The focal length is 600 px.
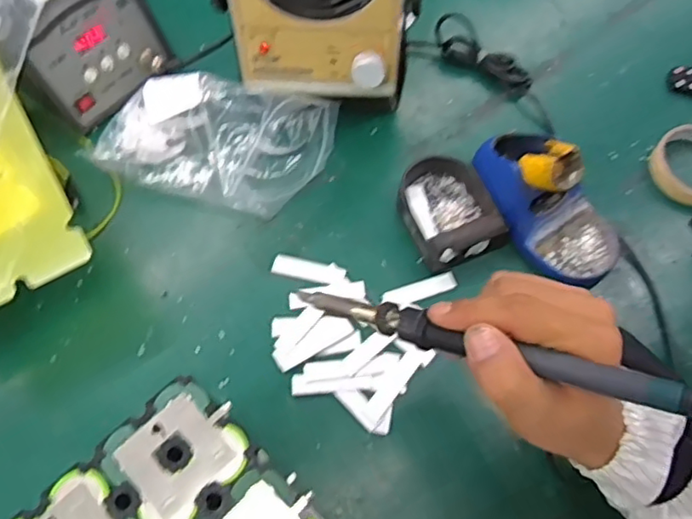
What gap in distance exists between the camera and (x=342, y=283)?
52.3cm

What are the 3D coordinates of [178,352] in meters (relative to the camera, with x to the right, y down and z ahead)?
(-0.139, 0.077, 0.500)

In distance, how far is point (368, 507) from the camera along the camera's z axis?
45.1cm

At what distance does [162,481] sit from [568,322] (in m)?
0.23

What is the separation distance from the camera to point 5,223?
0.47 m

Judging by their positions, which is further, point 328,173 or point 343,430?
point 328,173

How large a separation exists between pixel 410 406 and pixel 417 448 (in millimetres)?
33

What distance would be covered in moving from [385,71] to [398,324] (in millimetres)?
283

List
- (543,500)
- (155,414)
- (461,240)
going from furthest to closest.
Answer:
(461,240) > (543,500) > (155,414)

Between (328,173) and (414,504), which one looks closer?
(414,504)

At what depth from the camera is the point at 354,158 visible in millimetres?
584

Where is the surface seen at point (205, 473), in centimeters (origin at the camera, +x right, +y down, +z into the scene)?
(-7.7, 11.8, 33.2)

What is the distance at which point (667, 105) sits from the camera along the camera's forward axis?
600 millimetres

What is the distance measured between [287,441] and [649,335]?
12.41 inches

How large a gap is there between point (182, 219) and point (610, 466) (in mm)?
406

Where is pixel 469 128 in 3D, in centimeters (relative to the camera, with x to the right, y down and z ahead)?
(12.3, -13.1, 58.9)

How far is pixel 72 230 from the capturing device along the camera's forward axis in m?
0.46

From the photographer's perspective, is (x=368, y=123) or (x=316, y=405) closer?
(x=316, y=405)

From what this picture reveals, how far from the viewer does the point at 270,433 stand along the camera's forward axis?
47.4 cm

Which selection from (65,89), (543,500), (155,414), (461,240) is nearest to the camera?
(155,414)

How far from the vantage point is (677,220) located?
551 mm

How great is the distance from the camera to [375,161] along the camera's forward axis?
584mm

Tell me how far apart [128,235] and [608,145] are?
1.542 feet
